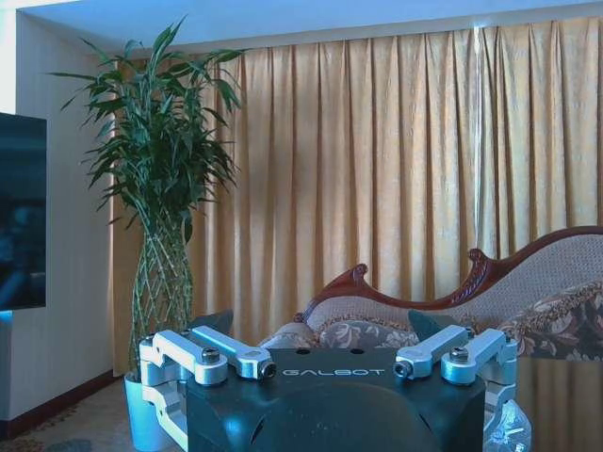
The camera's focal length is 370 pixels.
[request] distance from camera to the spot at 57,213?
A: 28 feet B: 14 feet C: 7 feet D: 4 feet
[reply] C
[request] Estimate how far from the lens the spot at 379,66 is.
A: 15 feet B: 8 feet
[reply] B
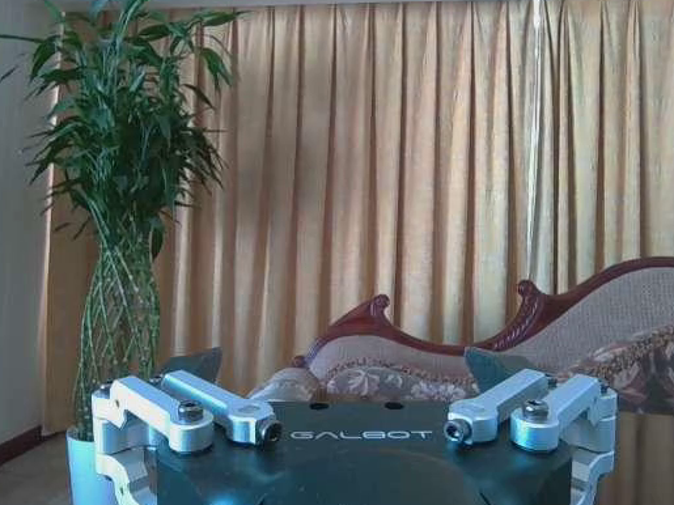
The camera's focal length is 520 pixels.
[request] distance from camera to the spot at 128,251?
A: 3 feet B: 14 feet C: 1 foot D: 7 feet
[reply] D
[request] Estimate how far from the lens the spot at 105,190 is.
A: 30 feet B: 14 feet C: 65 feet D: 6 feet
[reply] D
